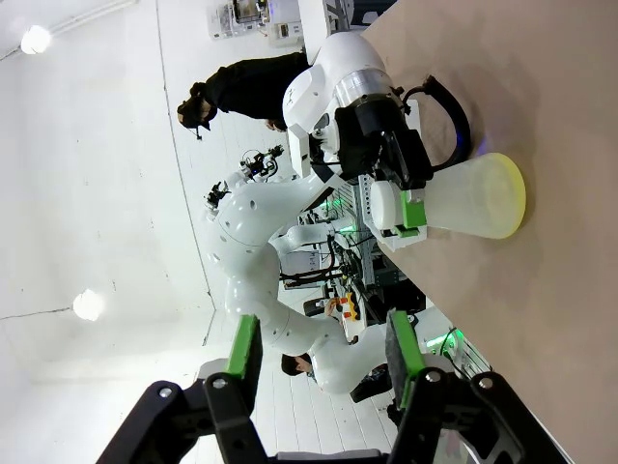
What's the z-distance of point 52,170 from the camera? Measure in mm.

Depth: 3481 millimetres.

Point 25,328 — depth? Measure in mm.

3914 millimetres.

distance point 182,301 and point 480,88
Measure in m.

Roughly 4.644 metres.

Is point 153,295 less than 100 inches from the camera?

No.

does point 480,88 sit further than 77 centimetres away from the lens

No.

